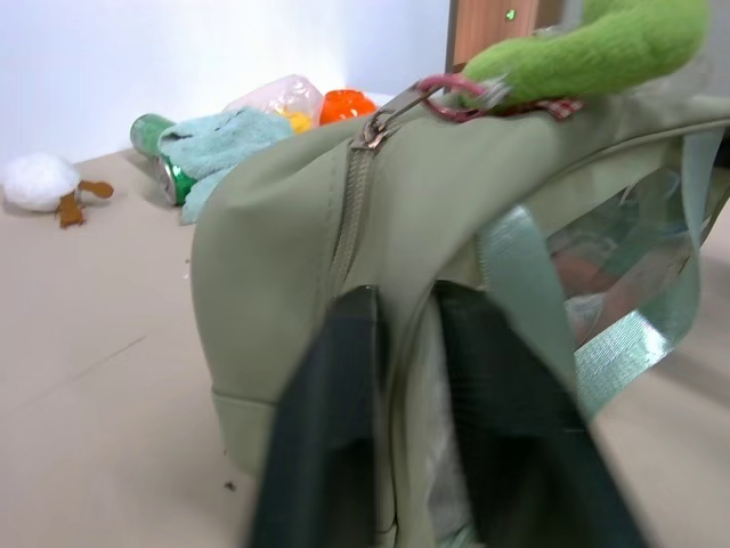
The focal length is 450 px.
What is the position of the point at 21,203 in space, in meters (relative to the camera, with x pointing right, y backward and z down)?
(-0.323, -0.418, -0.065)

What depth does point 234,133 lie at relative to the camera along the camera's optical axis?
1.480ft

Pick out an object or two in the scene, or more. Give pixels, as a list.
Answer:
- pink ring (451, 85)

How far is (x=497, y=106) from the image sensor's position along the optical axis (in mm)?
123

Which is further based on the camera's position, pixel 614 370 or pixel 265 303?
pixel 614 370

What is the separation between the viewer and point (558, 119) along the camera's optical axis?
0.12 metres

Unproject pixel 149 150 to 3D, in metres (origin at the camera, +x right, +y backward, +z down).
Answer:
(-0.243, -0.505, -0.139)

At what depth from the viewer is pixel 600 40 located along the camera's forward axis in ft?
0.35

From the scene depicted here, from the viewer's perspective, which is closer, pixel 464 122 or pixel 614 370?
pixel 464 122

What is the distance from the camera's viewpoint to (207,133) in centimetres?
45.1

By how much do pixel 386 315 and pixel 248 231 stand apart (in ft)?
0.16

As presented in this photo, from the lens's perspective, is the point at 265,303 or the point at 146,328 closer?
the point at 265,303

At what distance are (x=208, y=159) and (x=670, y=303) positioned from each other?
0.38m

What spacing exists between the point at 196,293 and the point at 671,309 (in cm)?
20.7

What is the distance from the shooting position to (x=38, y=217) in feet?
1.39

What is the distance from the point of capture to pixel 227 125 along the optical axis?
17.96 inches

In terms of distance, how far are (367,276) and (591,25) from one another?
82 mm

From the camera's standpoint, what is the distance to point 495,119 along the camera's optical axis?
0.392ft
